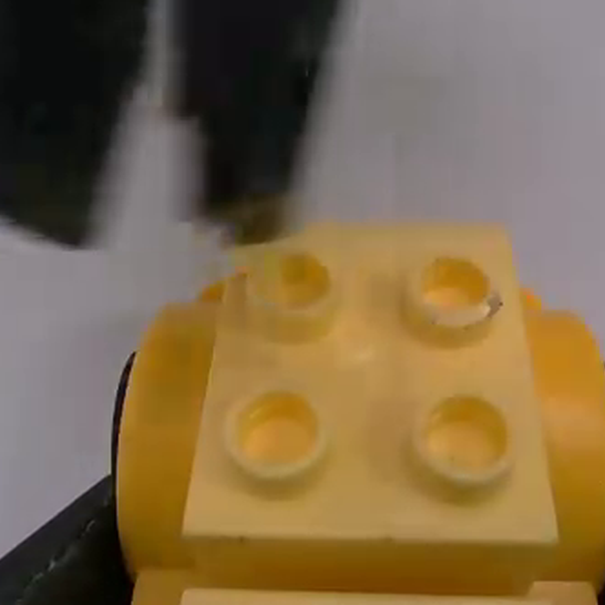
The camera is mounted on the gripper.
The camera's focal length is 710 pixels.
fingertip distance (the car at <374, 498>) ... 3cm
